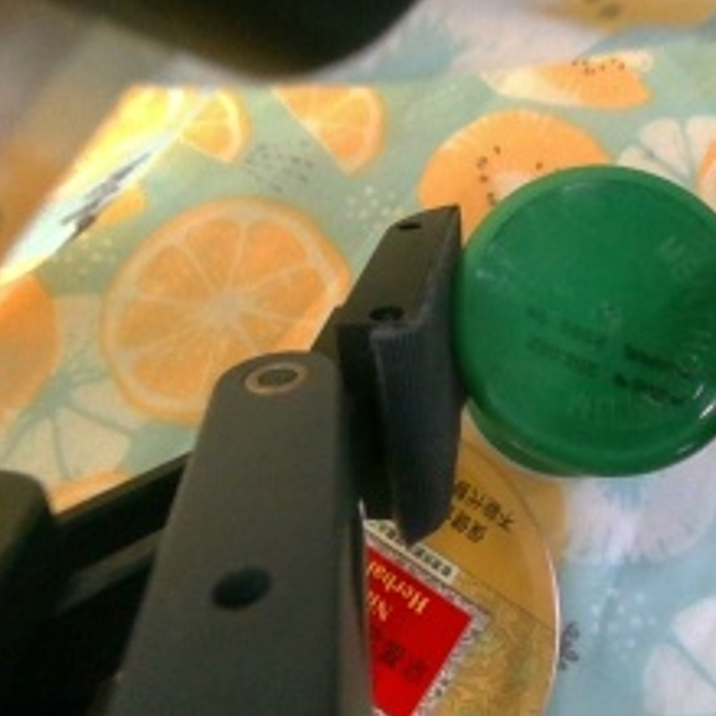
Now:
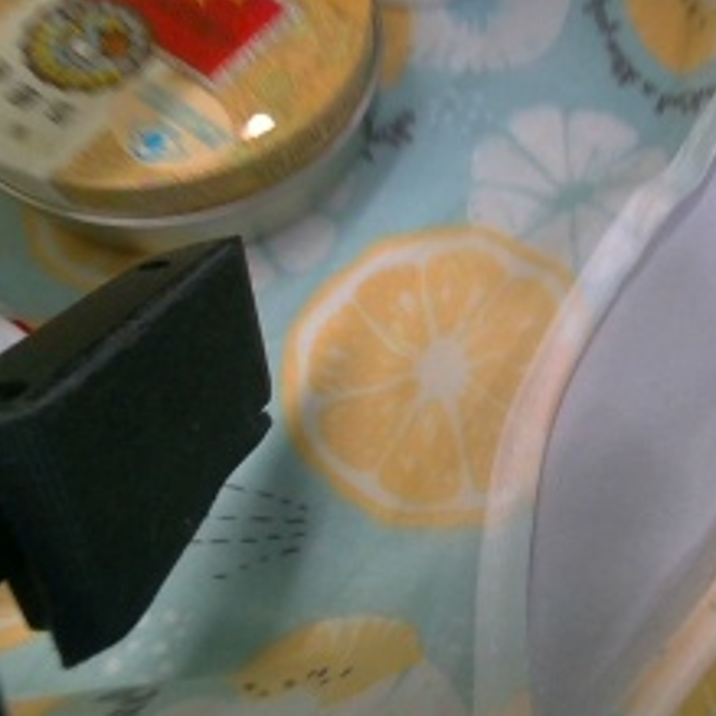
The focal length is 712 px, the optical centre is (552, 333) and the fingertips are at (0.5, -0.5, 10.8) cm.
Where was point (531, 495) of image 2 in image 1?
out of view
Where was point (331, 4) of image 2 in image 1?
[516, 604]
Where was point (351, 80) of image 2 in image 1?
[541, 697]
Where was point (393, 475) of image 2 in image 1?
out of view
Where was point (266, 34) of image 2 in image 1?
[454, 655]
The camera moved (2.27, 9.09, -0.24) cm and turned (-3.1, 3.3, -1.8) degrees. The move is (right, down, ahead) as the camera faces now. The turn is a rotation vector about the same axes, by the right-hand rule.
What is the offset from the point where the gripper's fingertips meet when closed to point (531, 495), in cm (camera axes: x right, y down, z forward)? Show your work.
In image 1: out of view, so can't triangulate
Depth by eye ≈ 11.8 cm
Right of the camera = (x − centre x) × depth / focal length = (531 − 552) × 11.8 / 712 = -0.3 cm
Down from the camera = (y − centre y) × depth / focal length = (495 − 333) × 11.8 / 712 = 2.7 cm
Offset = (right, down, depth) − fingertips = (-0.3, 2.7, 11.8) − (0.5, -0.5, 10.8) = (-0.8, 3.2, 1.0) cm
Would the fingertips close on that exact spot? no
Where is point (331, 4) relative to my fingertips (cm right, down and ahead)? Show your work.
In image 1: (516, 604)
Lens distortion: small
Without the rotation = (516, 604) rotated by (3.1, -3.3, 1.8) degrees = (468, 560)
Shift in y = 560 − 4 = 556 px
Pixels from centre = 560 − 333 = 227 px
Depth = (focal length × move down − pixels from centre × move ahead) / shift = (712 × 9.09 − 227 × (-0.24)) / 556 = (6472.08 − (-54.48)) / 556 = 6526.56 / 556 = 11.7 cm
Right of the camera = (x − centre x) × depth / focal length = (331 − 552) × 11.7 / 712 = -3.6 cm
Down from the camera = (y − centre y) × depth / focal length = (4 − 333) × 11.7 / 712 = -5.4 cm
Offset = (right, down, depth) − fingertips = (-3.6, -5.4, 11.7) − (0.5, -0.5, 10.8) = (-4.1, -4.9, 0.9) cm
Would the fingertips close on that exact spot? no
